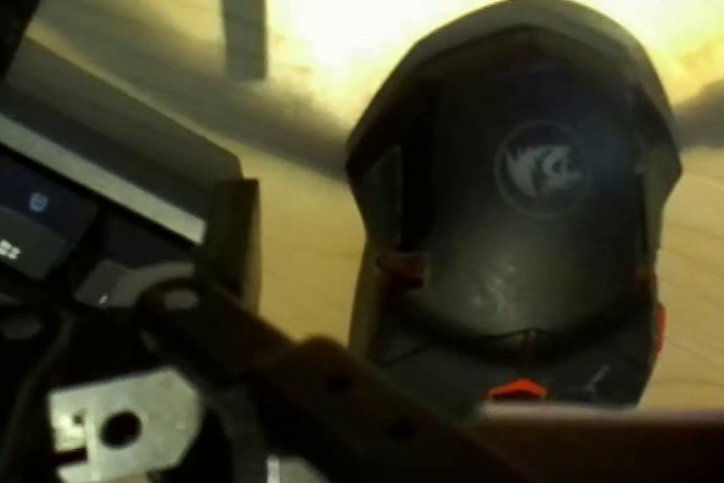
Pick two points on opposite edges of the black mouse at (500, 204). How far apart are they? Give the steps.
Physical size ≈ 5.9 cm
Edge pixels: (360, 208), (663, 201)
Size in the image = √((663 − 360)² + (208 − 201)²) = 303 px
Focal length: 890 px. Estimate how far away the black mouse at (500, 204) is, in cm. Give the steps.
Distance from the camera = focal length × physical size / size in the image = 890 × 5.9 / 303 = 17.3 cm
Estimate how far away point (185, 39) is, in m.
0.187
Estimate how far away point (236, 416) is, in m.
0.094
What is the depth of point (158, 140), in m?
0.195
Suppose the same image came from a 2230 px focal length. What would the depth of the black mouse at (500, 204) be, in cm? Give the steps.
Distance from the camera = focal length × physical size / size in the image = 2230 × 5.9 / 303 = 43.4 cm
